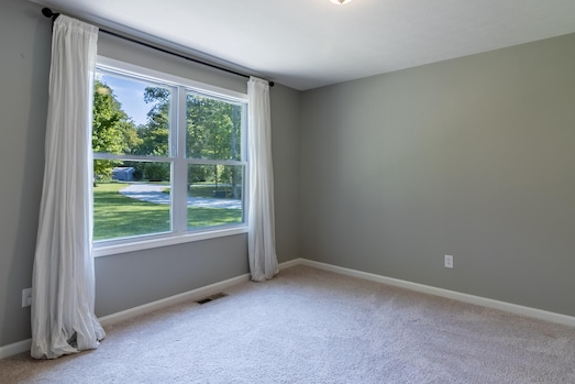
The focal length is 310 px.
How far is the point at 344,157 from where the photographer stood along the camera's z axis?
160 inches

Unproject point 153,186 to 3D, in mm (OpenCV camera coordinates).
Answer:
(-1290, -55, 3107)

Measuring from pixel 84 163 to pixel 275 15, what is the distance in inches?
72.6

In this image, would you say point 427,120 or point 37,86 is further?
point 427,120

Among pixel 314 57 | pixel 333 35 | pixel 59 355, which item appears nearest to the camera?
pixel 59 355

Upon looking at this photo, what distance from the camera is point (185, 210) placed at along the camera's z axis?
3.33 meters

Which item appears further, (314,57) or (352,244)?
(352,244)

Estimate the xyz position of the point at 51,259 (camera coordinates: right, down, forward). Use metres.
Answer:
(-1.67, 0.47, 2.32)

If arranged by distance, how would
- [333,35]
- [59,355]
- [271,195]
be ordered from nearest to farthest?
[59,355]
[333,35]
[271,195]

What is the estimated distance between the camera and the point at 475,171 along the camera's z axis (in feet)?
10.1

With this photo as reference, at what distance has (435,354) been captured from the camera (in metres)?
2.18

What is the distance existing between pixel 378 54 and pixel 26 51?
291 cm

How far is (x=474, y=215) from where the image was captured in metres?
3.09

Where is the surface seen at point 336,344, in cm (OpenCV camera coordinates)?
(37, 114, 235)

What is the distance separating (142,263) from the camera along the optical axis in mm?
2970

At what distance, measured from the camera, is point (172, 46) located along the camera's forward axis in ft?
9.97

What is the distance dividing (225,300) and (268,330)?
0.80 meters

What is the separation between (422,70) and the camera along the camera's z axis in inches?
132

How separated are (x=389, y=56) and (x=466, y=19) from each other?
2.81 feet

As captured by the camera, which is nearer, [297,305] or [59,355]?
[59,355]

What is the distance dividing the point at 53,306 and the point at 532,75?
4.30m

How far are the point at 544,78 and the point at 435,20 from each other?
119cm

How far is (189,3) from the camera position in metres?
2.28
